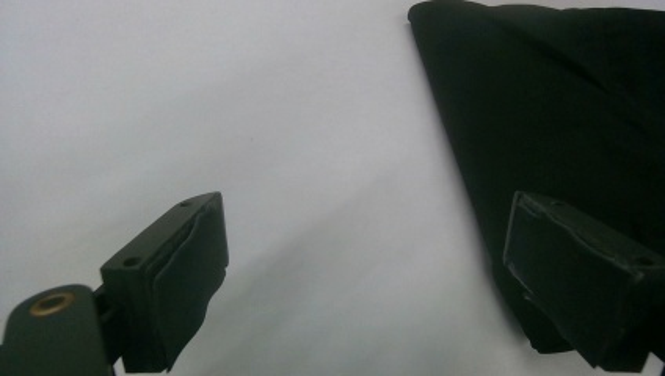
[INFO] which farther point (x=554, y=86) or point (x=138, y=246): point (x=554, y=86)
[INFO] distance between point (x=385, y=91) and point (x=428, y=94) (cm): 2.5
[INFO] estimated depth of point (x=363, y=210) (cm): 15.0
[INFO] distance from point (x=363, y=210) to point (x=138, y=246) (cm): 9.7
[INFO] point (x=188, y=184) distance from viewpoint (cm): 14.3
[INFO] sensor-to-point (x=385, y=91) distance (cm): 18.3
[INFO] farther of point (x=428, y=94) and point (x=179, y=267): point (x=428, y=94)
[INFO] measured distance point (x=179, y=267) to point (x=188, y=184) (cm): 8.1
